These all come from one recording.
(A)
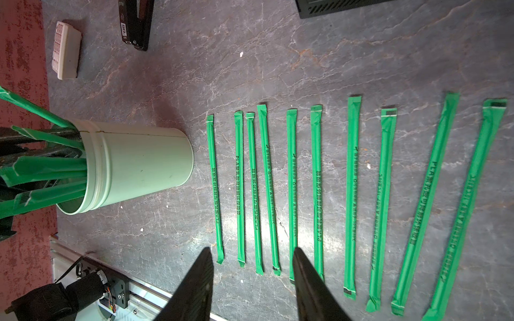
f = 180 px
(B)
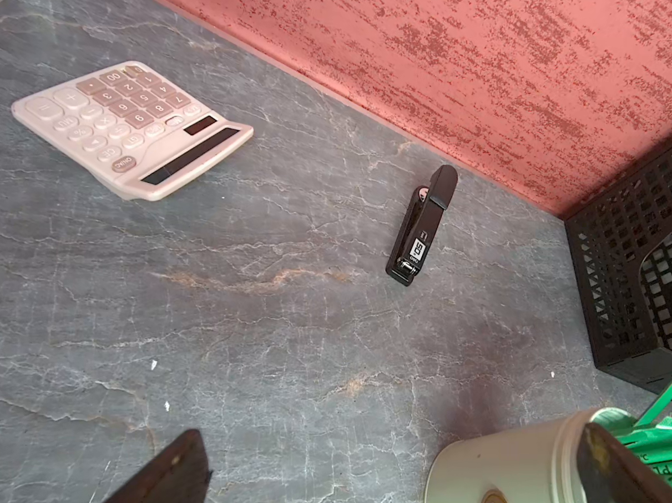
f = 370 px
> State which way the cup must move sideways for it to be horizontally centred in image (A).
right
